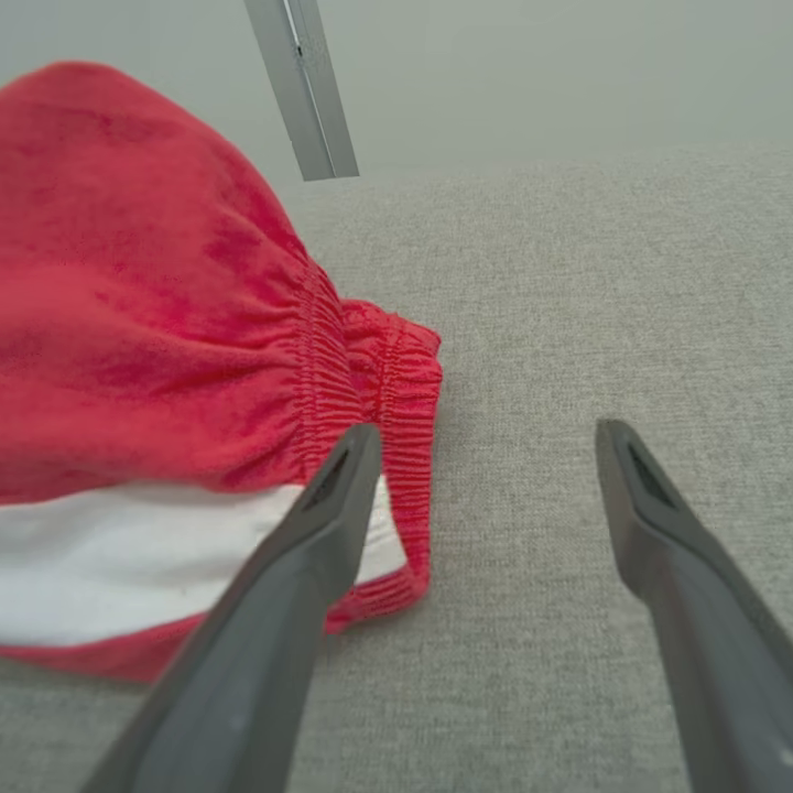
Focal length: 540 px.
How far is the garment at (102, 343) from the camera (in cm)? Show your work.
True span ≈ 13.1 cm
Edge pixels: (82, 670), (120, 74)
Apparent span = √((120 − 82)² + (670 − 74)²) = 597 px
Distance = focal length × true span / apparent span = 540 × 13.1 / 597 = 11.8 cm
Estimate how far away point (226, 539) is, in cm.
11.6
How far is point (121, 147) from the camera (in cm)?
11.9
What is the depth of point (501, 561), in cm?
14.0
